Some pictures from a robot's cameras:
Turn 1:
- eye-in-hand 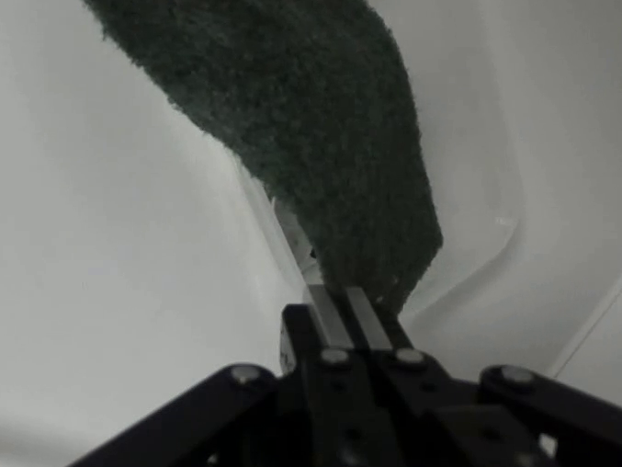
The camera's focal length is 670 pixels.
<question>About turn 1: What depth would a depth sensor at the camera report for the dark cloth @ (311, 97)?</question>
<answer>6.8 inches</answer>
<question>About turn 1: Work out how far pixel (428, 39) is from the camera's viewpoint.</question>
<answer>13.7 inches</answer>
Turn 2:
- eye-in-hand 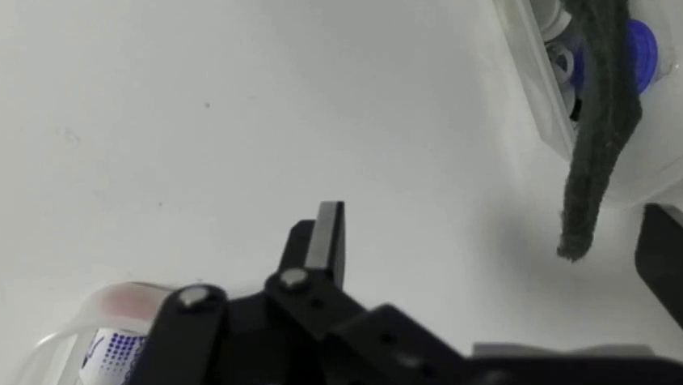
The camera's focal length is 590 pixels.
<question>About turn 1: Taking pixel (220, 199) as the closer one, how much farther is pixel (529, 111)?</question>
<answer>4.2 inches</answer>
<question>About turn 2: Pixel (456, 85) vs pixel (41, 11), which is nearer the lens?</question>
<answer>pixel (41, 11)</answer>
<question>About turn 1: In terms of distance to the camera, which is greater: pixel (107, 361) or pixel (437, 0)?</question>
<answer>pixel (437, 0)</answer>
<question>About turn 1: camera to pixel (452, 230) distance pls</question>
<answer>15.5 inches</answer>
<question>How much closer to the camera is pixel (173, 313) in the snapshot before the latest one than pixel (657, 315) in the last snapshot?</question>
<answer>2.1 inches</answer>
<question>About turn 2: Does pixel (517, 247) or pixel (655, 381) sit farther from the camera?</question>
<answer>pixel (517, 247)</answer>
